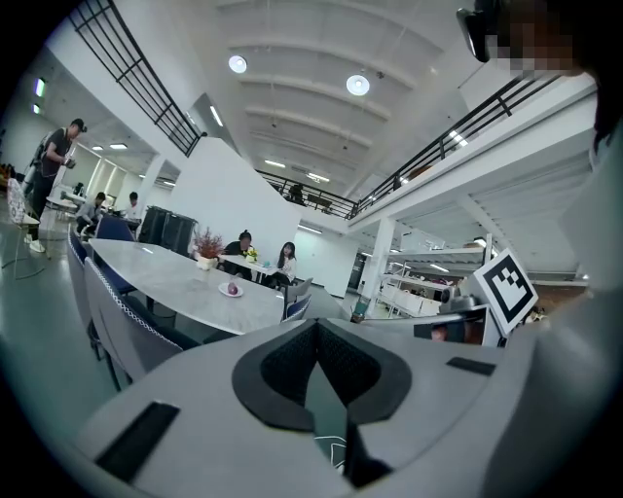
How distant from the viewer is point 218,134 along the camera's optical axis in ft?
16.12

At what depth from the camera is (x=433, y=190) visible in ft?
5.40

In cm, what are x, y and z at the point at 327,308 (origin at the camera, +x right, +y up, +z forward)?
(38.1, -158.2, 364.4)

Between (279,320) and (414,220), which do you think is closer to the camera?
(279,320)

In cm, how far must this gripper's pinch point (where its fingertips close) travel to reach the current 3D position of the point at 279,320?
54.4

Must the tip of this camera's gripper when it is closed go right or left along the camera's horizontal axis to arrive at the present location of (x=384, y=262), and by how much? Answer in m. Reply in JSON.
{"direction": "right", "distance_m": 1.385}

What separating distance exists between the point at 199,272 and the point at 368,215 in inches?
149.50

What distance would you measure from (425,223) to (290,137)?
6.22 m

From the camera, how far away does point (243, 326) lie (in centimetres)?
42.9

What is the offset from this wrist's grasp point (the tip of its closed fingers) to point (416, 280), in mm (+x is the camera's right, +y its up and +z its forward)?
(1365, -382, 1595)

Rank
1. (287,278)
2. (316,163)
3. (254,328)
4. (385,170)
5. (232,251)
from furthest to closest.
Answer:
(316,163), (385,170), (287,278), (232,251), (254,328)

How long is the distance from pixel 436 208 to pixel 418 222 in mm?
807

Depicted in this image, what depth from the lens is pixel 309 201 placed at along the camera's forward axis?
5.30 metres

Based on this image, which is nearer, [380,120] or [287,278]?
[287,278]

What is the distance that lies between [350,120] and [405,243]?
16.242 ft

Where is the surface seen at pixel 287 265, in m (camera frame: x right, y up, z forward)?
(-0.439, -0.299, 2.534)

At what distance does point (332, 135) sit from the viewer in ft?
16.42

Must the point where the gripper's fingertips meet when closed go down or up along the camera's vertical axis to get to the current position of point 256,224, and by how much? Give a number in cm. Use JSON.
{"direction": "up", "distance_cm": 62.5}

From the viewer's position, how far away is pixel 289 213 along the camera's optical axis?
3.54 m

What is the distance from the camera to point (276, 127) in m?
5.15

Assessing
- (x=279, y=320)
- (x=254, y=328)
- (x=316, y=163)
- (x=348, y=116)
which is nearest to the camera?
(x=254, y=328)

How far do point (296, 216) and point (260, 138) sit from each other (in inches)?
213.89

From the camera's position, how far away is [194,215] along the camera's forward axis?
3.11 m

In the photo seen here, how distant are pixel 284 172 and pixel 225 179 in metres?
5.03

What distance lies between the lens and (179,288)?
47.3cm

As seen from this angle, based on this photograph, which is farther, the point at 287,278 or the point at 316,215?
the point at 316,215

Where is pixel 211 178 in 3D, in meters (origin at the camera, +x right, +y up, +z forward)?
(-2.686, 1.853, 3.256)
